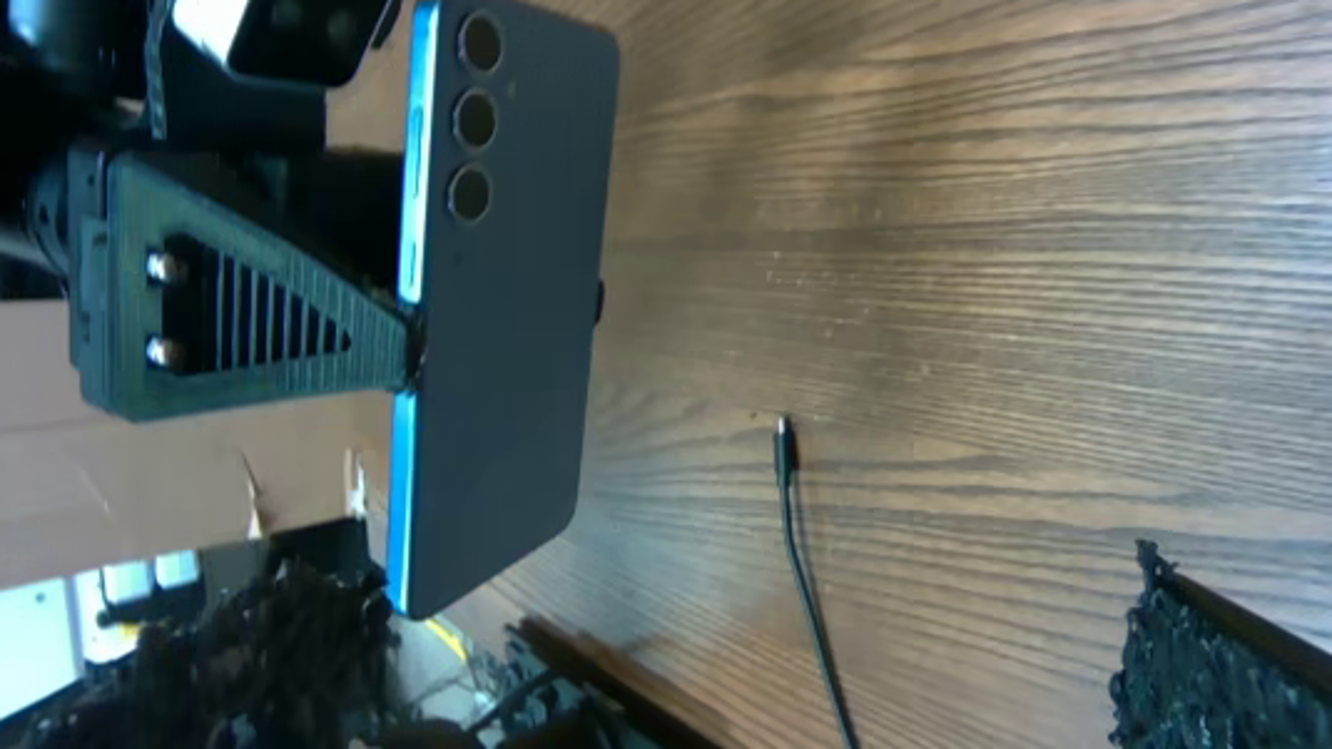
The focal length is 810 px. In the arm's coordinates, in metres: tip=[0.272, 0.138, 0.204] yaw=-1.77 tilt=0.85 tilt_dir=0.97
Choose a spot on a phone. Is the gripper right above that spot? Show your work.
Phone: at (514, 68)
Where the gripper would land: (1261, 374)
Gap right in the picture ≈ -0.119 m
Gap up in the picture ≈ 0.081 m
Picture right, in the arm's axes = (cos(yaw), sin(yaw)) = (cos(-1.77), sin(-1.77)) = (-0.198, -0.980)
Picture up, in the arm's axes = (-sin(yaw), cos(yaw)) = (0.980, -0.198)
Move = gap right × picture right + gap up × picture up = -0.119 × (-0.198, -0.980) + 0.081 × (0.980, -0.198) = (0.103, 0.101) m
Goal = tip + move = (0.272, 0.138) + (0.103, 0.101) = (0.375, 0.239) m
Distance to move = √(0.103² + 0.101²) = 0.144 m
Lined up (within 0.02 m)? 0.144 ≥ 0.02, so no
